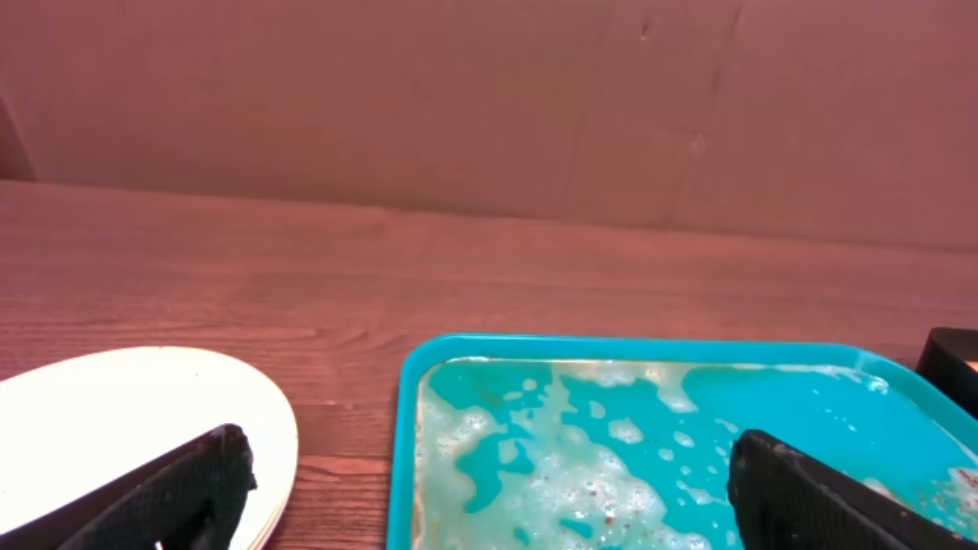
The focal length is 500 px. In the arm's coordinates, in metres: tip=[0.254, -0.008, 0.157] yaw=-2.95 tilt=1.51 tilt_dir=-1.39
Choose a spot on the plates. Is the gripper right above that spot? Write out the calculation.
Plates: pixel (124, 420)
Going straight down, the gripper lands: below the picture
Offset right in the picture ≈ -0.194 m
Offset up in the picture ≈ 0.140 m
Picture right, in the arm's axes = (cos(yaw), sin(yaw)) = (cos(-2.95), sin(-2.95)) = (-0.982, -0.190)
Picture up, in the arm's axes = (-sin(yaw), cos(yaw)) = (0.190, -0.982)
Move = offset right * picture right + offset up * picture up = -0.194 * (-0.982, -0.190) + 0.140 * (0.190, -0.982) = (0.217, -0.101) m
New position = tip + move = (0.254, -0.008) + (0.217, -0.101) = (0.471, -0.109) m
Length of the move = sqrt(0.217^2 + (-0.101)^2) = 0.239 m
Lined up (within 0.02 m)? 0.239 >= 0.02, so no
